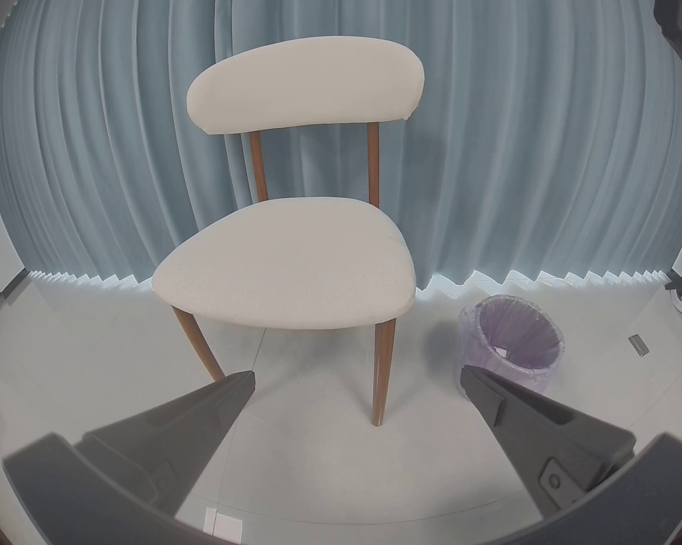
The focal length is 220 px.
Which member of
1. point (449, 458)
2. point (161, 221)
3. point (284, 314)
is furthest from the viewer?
point (161, 221)

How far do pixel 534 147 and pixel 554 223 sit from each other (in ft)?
1.156

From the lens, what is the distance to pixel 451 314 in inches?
29.76

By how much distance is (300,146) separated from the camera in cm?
52.0

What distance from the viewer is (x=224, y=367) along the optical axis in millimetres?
636

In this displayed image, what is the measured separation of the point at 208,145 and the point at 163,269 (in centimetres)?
49.6

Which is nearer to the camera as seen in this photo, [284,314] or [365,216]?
[284,314]

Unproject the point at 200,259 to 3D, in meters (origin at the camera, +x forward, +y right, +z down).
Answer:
(0.310, -0.216, -0.018)

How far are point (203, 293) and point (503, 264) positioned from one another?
38.46 inches

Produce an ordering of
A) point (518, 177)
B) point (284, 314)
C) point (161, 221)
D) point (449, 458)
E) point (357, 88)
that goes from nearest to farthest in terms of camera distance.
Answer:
point (284, 314) → point (357, 88) → point (449, 458) → point (518, 177) → point (161, 221)

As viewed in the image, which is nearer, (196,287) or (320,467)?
(196,287)

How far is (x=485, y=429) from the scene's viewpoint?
437 millimetres

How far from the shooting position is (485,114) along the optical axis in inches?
18.62

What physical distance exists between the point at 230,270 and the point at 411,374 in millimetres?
559

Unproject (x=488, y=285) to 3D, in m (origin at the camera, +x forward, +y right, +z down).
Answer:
(0.857, 0.648, 0.061)

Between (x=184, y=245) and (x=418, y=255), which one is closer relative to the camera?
(x=184, y=245)

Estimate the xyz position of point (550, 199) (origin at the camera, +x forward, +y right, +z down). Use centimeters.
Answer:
(62.9, 82.0, -28.2)

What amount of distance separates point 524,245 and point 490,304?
520mm

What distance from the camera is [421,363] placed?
0.622 metres

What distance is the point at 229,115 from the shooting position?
14.16 inches

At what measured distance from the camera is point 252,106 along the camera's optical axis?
1.171 ft

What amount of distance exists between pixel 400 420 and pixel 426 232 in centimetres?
56.4

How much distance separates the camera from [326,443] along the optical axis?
1.535 ft
